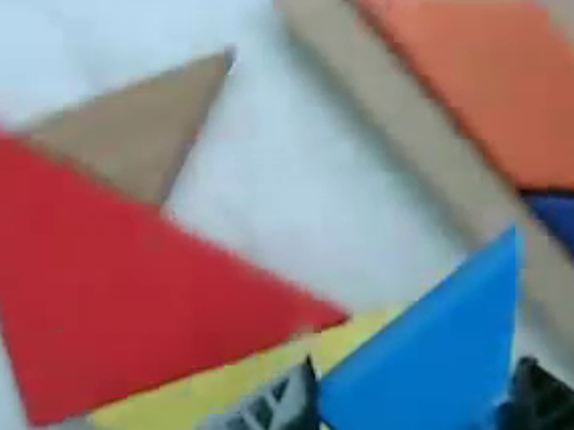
[request] how far between the red triangle @ (83, 255) and the tan triangle @ (144, 126)
No need to be exact.
[reply] about 3 cm
[request] What's the spatial distance between pixel (540, 176) and the light blue triangle @ (429, 360)? No need to be exact.
[reply] about 7 cm
[request] In three-dimensional space, how far apart are the orange parallelogram @ (520, 95) and pixel (245, 378)? No need to be exact.
[reply] about 8 cm
[request] Under 7.3 cm from the camera, the orange parallelogram @ (520, 95)? Reply YES or NO.
[reply] NO
[request] Depth of pixel (138, 297) from the viewer? No need to be exact.
[reply] about 19 cm
